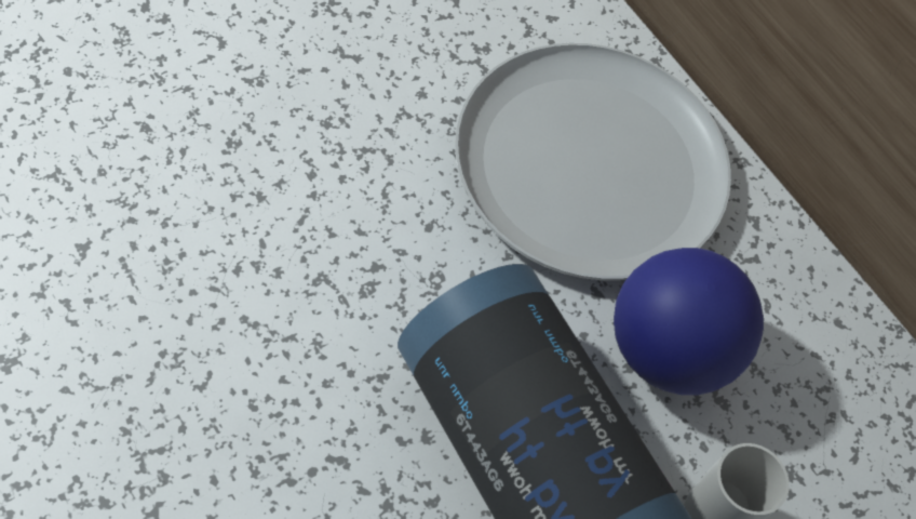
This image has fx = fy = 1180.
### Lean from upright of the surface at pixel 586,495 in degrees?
74

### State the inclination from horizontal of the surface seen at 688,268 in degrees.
23

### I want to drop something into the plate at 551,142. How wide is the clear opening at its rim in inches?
5.5

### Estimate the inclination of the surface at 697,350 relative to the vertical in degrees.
40

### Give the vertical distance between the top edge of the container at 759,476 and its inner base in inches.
1.6

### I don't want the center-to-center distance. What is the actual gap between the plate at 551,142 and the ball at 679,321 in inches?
0.3

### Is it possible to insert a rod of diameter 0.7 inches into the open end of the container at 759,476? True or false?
True.

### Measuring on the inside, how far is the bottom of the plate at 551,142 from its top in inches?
0.4

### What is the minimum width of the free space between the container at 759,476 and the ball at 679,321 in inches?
1.2

